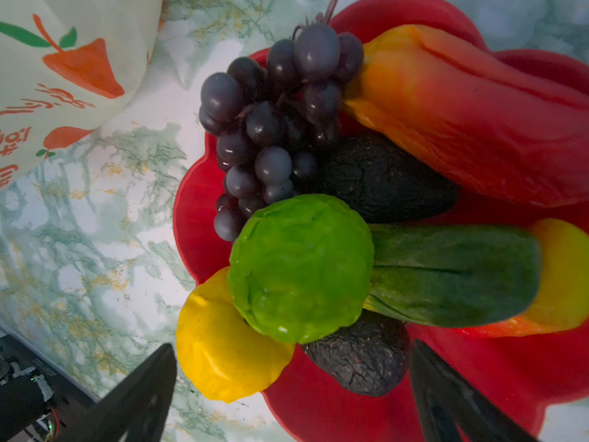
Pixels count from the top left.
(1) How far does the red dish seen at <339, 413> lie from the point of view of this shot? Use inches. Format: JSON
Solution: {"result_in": 6.9}
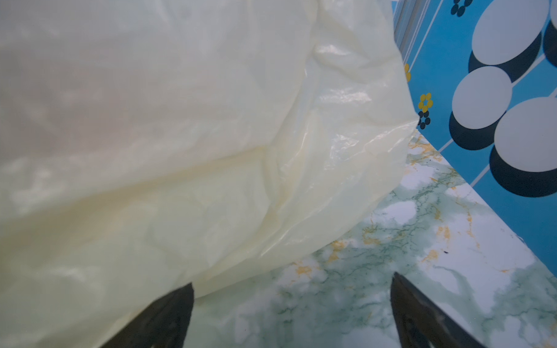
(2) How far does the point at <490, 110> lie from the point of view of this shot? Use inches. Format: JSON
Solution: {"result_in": 9.9}
